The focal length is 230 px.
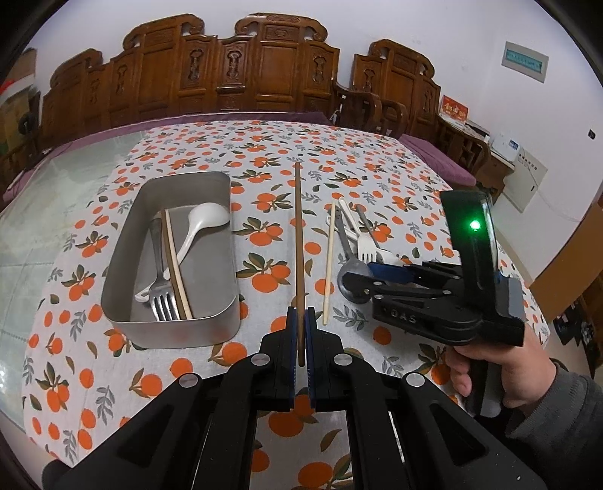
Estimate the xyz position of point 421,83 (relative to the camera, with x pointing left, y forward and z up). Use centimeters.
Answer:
(-83.1, 109.9, 119.4)

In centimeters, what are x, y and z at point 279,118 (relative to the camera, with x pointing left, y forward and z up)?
(10.8, 100.3, 68.2)

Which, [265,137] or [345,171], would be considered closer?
[345,171]

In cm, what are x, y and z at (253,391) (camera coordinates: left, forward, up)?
(1.6, 6.8, -4.6)

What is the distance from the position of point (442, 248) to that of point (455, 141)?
1.332 metres

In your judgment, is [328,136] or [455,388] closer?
[455,388]

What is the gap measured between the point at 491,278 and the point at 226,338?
0.685 ft

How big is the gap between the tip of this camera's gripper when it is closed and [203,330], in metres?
0.082

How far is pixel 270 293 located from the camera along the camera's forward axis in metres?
0.234

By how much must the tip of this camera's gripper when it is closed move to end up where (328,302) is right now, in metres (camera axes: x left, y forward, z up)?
(-0.029, 0.107, -0.013)

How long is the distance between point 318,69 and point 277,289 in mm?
1360

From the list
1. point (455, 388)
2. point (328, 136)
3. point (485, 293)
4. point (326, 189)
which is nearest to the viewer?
point (485, 293)

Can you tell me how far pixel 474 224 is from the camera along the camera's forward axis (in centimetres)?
11.5

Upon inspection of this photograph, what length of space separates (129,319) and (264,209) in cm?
22.9

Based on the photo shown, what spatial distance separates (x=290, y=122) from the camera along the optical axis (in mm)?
640

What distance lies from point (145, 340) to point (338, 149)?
552mm

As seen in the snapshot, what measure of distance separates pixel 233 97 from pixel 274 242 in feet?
3.885

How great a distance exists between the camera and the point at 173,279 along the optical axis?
21.1 cm

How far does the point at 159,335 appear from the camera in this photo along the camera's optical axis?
0.495ft

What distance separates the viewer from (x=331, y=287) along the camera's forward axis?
251 mm

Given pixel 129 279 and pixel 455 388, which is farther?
pixel 129 279

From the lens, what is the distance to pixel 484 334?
0.116 metres

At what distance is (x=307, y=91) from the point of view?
108.4cm

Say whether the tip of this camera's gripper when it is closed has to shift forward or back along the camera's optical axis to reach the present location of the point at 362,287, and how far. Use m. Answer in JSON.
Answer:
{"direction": "forward", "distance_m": 0.087}

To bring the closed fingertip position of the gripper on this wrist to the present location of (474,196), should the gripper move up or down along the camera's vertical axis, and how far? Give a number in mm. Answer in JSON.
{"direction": "up", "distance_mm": 72}

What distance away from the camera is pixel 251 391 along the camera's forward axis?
6.6cm

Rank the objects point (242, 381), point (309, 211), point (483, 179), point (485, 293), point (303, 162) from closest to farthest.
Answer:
1. point (242, 381)
2. point (485, 293)
3. point (309, 211)
4. point (303, 162)
5. point (483, 179)
